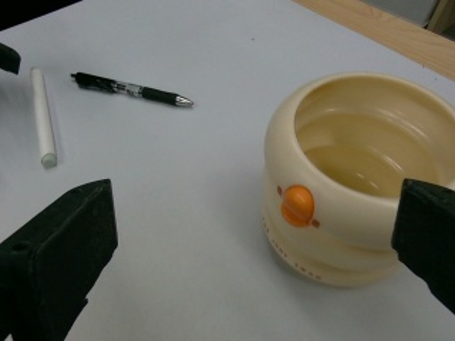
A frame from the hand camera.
If a hand at the photo's centre reaches for the cream duck-shaped cup, does it go left or right?
=> Right
Turning the picture 90 degrees clockwise into portrait, which half would hold the cream duck-shaped cup, the bottom or top?
=> Bottom
